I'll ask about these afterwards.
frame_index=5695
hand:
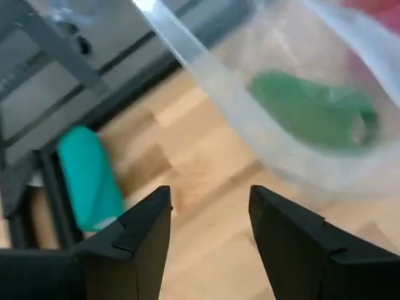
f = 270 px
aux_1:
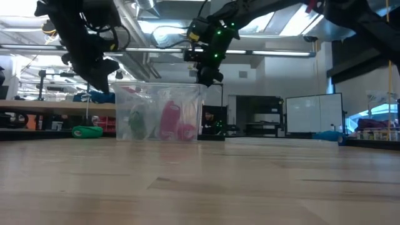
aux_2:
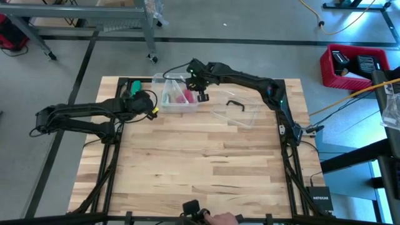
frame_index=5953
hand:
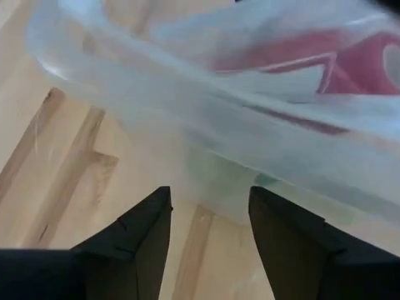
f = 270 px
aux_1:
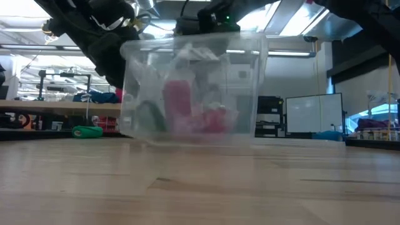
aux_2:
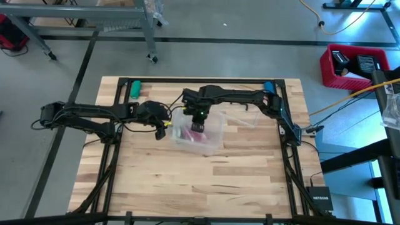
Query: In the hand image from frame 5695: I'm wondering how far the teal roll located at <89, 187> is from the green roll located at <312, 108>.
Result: around 0.230 meters
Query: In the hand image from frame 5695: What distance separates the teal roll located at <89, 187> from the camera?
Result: around 0.262 meters
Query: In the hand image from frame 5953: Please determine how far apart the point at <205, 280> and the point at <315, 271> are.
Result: around 0.162 meters
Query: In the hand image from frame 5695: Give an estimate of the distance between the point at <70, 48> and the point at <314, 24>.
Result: around 0.935 meters
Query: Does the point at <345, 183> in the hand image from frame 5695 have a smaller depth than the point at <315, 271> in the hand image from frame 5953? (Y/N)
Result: N
